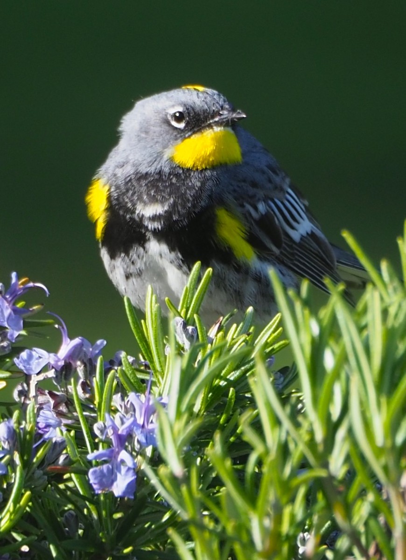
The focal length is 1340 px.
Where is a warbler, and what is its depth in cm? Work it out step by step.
Pixel: (204, 208)
Edges: (115, 148), (359, 284)
Size in pixels = √((359 - 115)² + (284 - 148)²) = 279 px
Actual size ≈ 8.0 cm
Distance from the camera = focal length × actual size / size in pixels = 1340 × 8.0 / 279 = 38.4 cm
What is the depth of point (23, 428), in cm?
19.8
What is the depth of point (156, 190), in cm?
37.3
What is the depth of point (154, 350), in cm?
21.0
